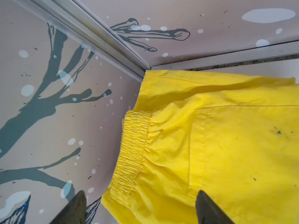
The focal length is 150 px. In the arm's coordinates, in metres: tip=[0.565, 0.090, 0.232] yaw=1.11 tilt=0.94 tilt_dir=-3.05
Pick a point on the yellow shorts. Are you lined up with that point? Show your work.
Yellow shorts: pixel (236, 144)
Going straight down, the gripper lands at: (202, 175)
Error right in the picture ≈ 0.052 m
Error up in the picture ≈ 0.041 m
Picture right, in the arm's axes = (cos(yaw), sin(yaw)) = (cos(1.11), sin(1.11)) = (0.445, 0.896)
Picture up, in the arm's axes = (-sin(yaw), cos(yaw)) = (-0.896, 0.445)
Move = error right × picture right + error up × picture up = 0.052 × (0.445, 0.896) + 0.041 × (-0.896, 0.445) = (-0.014, 0.065) m
Target = tip + move = (0.565, 0.090) + (-0.014, 0.065) = (0.551, 0.155) m
Length of the move = √((-0.014)² + 0.065²) = 0.066 m
Lined up (within 0.02 m)? 0.066 ≥ 0.02, so no
